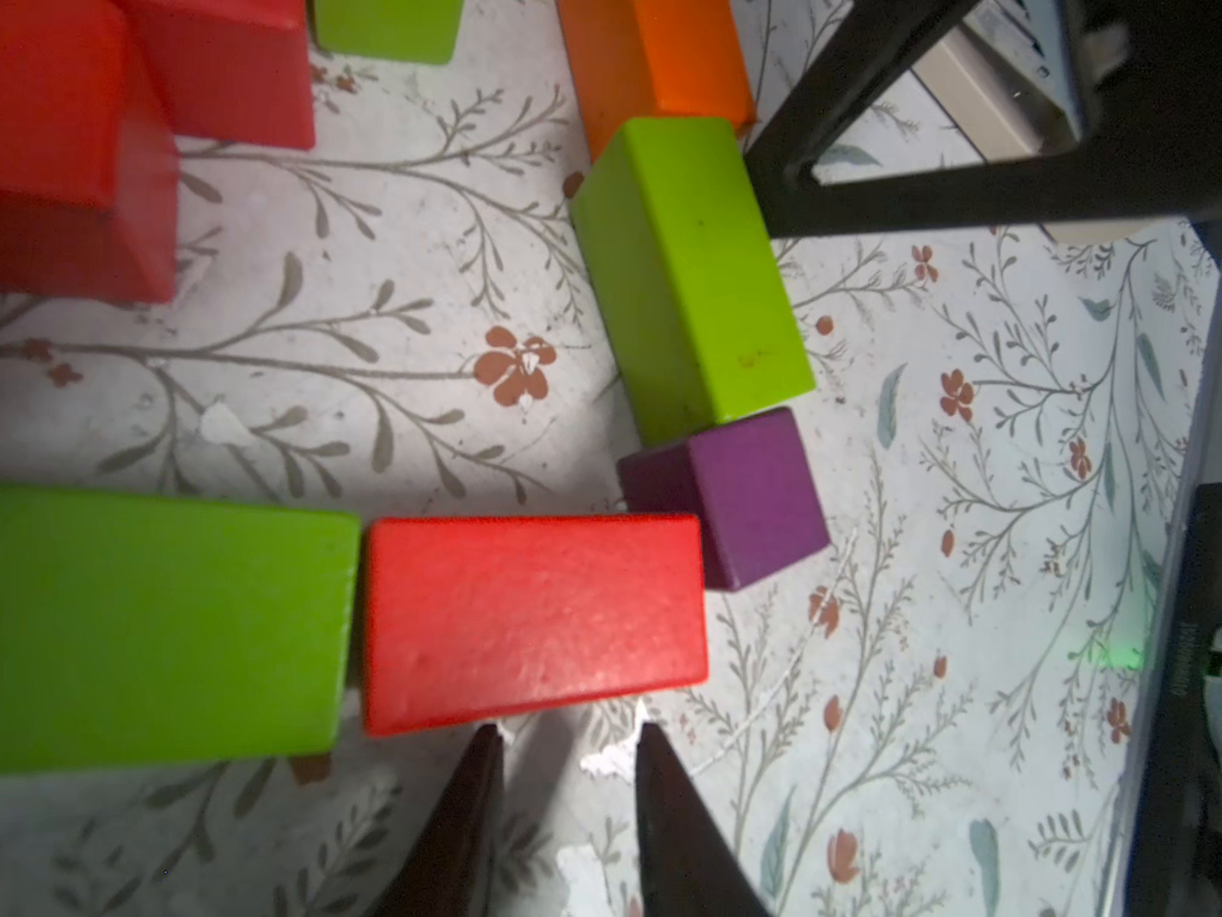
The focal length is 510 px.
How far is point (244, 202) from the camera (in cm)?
9.9
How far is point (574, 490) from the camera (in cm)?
11.8
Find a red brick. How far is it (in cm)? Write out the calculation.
Position in the image: (534, 620)
Edges: (365, 628), (704, 614)
Apparent size = √((704 − 365)² + (628 − 614)²) = 339 px
Physical size ≈ 5.7 cm
Depth = focal length × physical size / apparent size = 510 × 5.7 / 339 = 8.6 cm
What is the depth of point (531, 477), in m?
0.114
